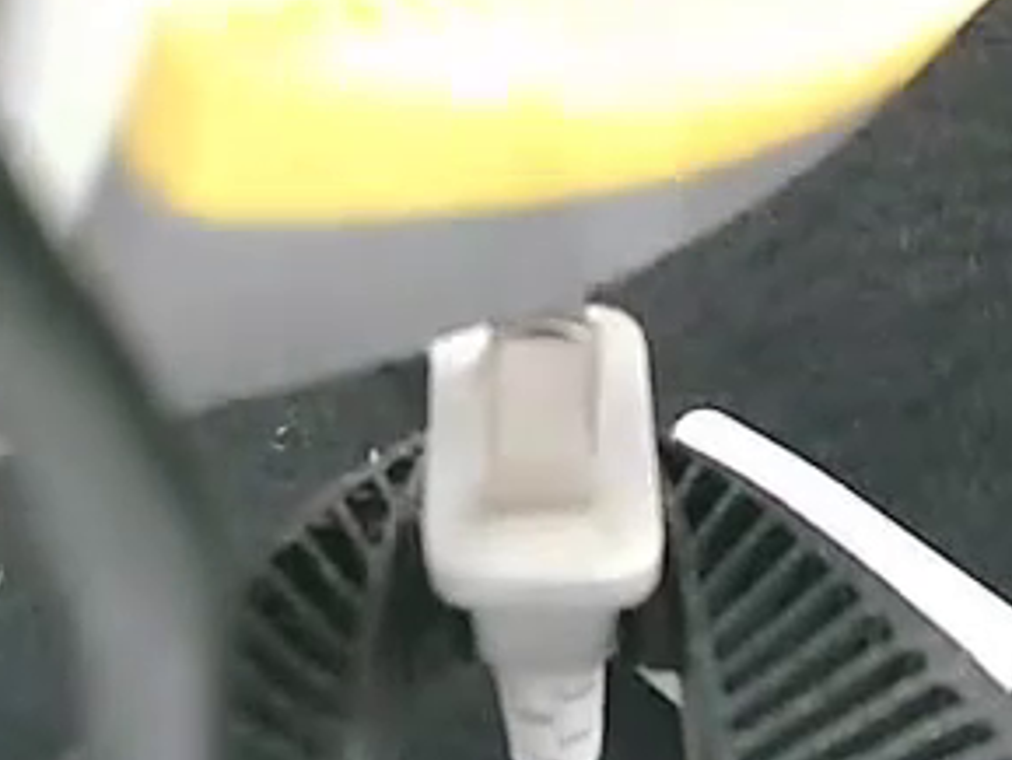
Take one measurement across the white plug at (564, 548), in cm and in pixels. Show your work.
Actual size ~ 1.7 cm
Opposite edges: (425, 561), (662, 540)
Size in pixels = sqrt((662 - 425)**2 + (561 - 540)**2) = 238 px
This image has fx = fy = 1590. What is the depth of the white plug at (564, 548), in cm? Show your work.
Depth = focal length * actual size / size in pixels = 1590 * 1.7 / 238 = 11.4 cm
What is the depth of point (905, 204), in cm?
21.8
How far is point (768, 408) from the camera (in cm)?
20.4
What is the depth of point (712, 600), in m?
0.108
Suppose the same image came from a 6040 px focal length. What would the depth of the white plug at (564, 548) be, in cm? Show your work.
Depth = focal length * actual size / size in pixels = 6040 * 1.7 / 238 = 43.1 cm
